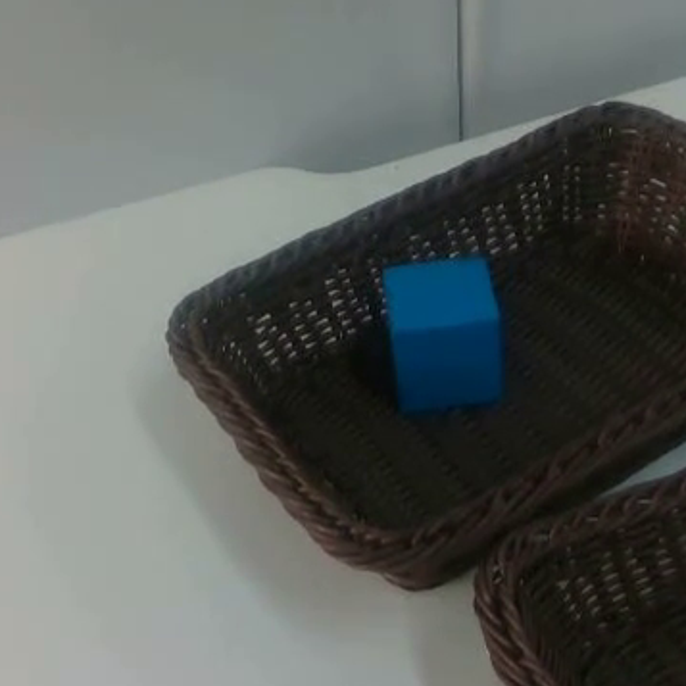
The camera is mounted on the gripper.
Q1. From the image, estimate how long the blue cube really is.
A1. Around 2.7 inches

